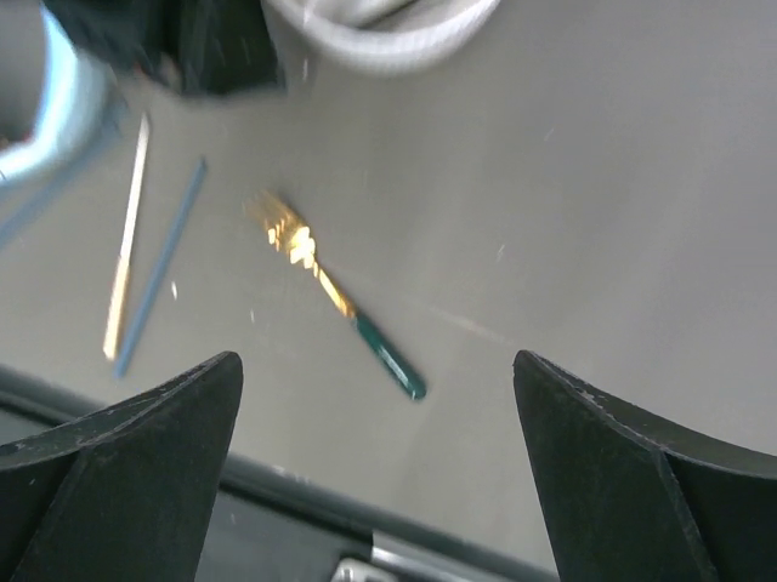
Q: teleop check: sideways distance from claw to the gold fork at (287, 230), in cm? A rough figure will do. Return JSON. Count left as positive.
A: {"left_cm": 7}
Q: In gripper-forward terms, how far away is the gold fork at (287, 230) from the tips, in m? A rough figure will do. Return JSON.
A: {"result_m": 0.18}
